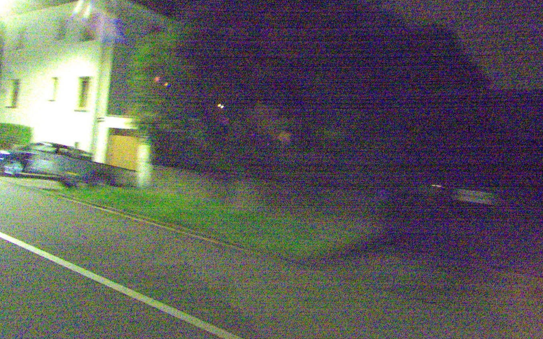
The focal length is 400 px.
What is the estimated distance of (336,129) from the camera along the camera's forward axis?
26.8 ft

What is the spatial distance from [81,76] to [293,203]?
45.0 feet

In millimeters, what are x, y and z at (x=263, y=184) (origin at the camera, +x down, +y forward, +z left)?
(348, 9447, 177)

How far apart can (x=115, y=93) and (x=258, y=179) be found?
1049 centimetres

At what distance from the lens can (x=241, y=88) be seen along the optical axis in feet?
31.2

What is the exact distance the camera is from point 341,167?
8.27 meters

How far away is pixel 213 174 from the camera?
34.4ft

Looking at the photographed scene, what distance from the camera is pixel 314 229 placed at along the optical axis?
310 inches

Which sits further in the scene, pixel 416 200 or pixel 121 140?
pixel 121 140

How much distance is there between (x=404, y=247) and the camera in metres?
7.45

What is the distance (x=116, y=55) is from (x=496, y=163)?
683 inches

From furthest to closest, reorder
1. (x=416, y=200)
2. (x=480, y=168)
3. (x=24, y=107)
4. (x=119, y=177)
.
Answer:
(x=24, y=107) > (x=480, y=168) > (x=119, y=177) > (x=416, y=200)

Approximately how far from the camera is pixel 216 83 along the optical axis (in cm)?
985

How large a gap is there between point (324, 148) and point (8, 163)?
1021cm

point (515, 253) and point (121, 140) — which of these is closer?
point (515, 253)

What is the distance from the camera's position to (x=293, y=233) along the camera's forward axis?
720 cm

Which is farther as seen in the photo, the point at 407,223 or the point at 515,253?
the point at 407,223

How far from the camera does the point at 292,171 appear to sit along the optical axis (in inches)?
355

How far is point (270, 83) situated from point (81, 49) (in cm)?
1295

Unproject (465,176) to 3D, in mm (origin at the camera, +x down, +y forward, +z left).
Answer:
(315, 18420, -9454)

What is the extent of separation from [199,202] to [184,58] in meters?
3.52

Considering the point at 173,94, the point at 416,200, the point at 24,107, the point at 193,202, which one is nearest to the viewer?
the point at 416,200

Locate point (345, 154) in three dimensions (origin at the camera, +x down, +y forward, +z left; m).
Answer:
(-0.31, 8.20, -1.56)
